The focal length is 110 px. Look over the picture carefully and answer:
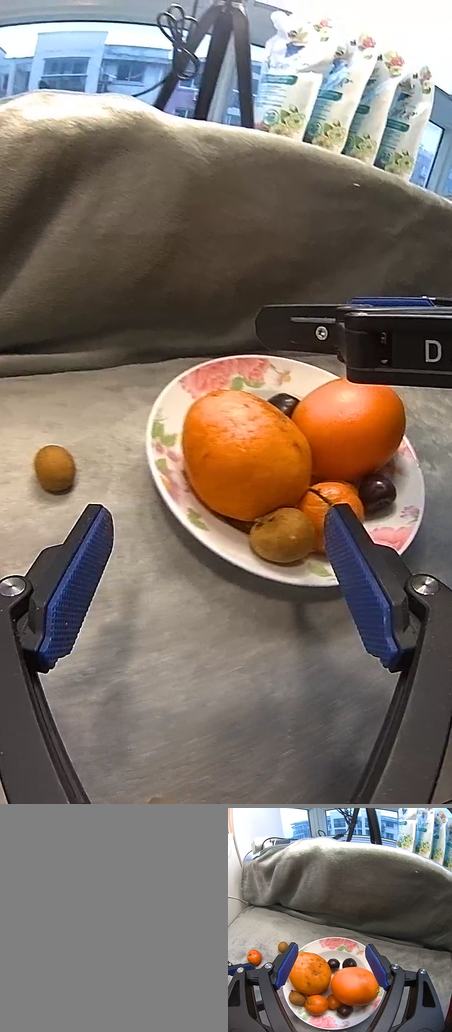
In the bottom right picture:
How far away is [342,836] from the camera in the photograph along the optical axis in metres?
0.26

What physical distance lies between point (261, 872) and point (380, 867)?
1.040 feet

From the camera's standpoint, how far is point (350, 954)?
0.20 m

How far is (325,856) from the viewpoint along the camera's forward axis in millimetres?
159

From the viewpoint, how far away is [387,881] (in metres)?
0.15

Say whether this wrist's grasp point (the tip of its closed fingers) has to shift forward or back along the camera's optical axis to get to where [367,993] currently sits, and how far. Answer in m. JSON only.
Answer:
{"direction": "back", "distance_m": 0.020}

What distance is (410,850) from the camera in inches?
8.32

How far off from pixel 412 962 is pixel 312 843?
336mm

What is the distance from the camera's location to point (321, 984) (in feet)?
0.44

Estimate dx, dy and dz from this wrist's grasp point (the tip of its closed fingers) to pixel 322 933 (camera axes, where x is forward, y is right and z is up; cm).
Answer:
(13.0, -3.2, 0.0)

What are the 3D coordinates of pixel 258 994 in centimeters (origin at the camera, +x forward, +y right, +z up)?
(13.6, -17.3, -16.8)

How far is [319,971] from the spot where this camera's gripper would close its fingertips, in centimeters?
5.0

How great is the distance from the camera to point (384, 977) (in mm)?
67

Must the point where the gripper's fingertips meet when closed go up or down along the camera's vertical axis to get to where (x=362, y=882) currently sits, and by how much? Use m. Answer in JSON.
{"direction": "up", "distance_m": 0.095}

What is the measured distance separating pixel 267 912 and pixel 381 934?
38.2 centimetres

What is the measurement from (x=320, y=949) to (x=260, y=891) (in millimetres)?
293

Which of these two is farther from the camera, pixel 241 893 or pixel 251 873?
pixel 241 893

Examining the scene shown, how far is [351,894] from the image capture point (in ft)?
0.62

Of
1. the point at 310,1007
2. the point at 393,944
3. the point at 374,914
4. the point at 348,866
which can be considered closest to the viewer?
the point at 310,1007

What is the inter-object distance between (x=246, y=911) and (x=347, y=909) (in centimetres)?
44.7

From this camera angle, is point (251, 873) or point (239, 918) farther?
point (239, 918)

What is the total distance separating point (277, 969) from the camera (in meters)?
0.07

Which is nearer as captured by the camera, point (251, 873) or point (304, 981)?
point (304, 981)

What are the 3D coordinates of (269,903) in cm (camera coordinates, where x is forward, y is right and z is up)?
(30.0, -23.9, 5.6)

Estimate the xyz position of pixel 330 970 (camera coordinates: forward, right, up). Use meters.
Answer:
(0.161, -0.015, -0.083)

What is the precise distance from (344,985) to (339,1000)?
0.108ft

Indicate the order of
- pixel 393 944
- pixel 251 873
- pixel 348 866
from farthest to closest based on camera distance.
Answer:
pixel 251 873 → pixel 393 944 → pixel 348 866
